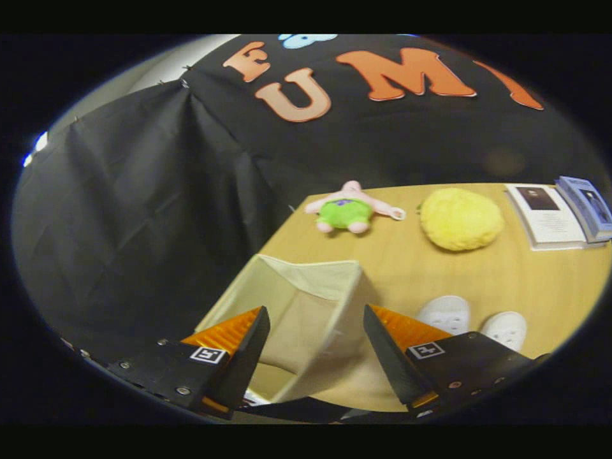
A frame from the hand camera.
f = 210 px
Out of point (332, 88) and point (322, 124), the one further from the camera is point (322, 124).
Point (437, 269) is at a depth of 32.3 cm.
The depth gap between point (378, 201) and the farther point (182, 270) is 25.4 cm.
